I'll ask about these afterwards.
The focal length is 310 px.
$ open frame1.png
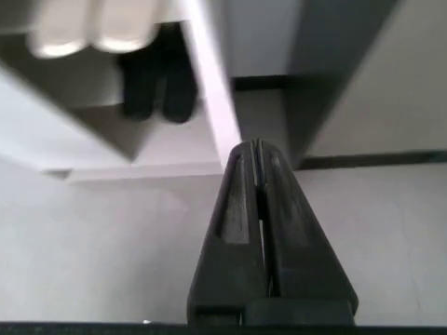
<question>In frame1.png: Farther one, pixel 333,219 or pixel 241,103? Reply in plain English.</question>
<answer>Of the two, pixel 333,219 and pixel 241,103, the farther is pixel 241,103.</answer>
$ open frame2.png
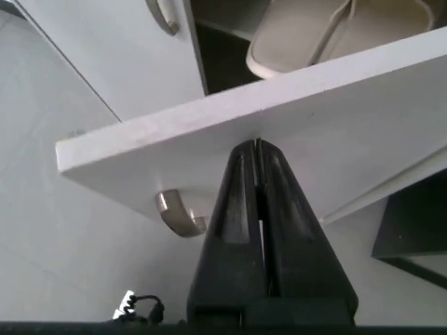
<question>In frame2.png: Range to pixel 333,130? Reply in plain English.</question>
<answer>The distance from the camera to pixel 333,130 is 20.8 cm.</answer>
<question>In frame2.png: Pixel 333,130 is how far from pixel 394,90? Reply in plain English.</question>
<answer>Straight-line distance, pixel 394,90 to pixel 333,130: 4.6 cm.</answer>
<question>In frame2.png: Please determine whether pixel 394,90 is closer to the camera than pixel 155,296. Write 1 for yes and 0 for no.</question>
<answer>1</answer>
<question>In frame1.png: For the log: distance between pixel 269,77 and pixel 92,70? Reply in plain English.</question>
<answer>Pixel 92,70 lies at a distance from pixel 269,77 of about 56.0 cm.</answer>
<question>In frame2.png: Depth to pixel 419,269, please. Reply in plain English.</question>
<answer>The z-distance from the camera to pixel 419,269 is 82.8 cm.</answer>
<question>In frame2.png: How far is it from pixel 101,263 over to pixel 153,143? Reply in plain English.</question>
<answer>Between pixel 101,263 and pixel 153,143, the distance is 86.7 cm.</answer>
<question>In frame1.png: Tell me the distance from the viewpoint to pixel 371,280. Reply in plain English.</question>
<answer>The camera sees pixel 371,280 at a depth of 82.8 cm.</answer>
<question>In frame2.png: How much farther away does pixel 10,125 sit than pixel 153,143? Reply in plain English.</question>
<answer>The distance from the camera to pixel 10,125 exceeds that to pixel 153,143 by 89.3 cm.</answer>
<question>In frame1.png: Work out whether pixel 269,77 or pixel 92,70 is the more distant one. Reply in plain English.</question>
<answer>Out of pixel 269,77 and pixel 92,70, the one further from the camera is pixel 269,77.</answer>
